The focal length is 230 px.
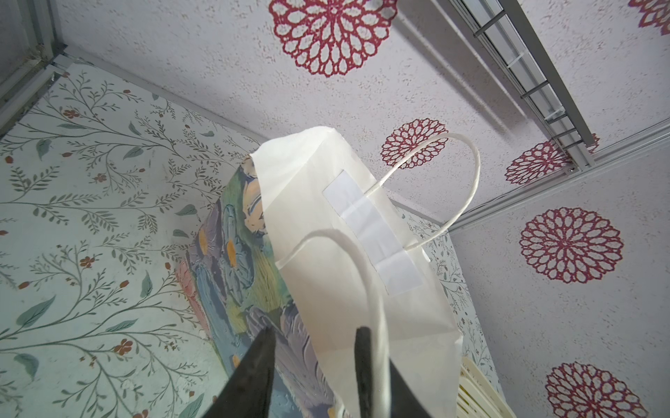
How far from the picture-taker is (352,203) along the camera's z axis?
24.2 centimetres

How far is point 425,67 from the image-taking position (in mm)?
457

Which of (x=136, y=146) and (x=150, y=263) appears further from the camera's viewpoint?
(x=136, y=146)

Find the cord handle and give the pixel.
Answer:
[377, 311]

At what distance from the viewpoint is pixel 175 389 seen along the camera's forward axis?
27.9 cm

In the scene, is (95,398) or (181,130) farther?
(181,130)

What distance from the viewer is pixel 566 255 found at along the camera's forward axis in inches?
26.50

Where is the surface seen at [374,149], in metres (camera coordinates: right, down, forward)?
(0.154, -0.145, 0.631)

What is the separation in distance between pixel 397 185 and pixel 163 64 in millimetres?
659

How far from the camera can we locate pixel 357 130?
579 millimetres

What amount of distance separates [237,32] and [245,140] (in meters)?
0.184

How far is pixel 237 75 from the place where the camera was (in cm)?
46.1

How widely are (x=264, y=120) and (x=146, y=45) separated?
0.777ft

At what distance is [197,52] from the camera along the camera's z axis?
0.424 m

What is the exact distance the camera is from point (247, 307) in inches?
6.49

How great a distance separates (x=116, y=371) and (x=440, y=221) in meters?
1.026

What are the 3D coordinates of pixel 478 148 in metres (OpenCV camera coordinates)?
(0.442, -0.149, 0.634)
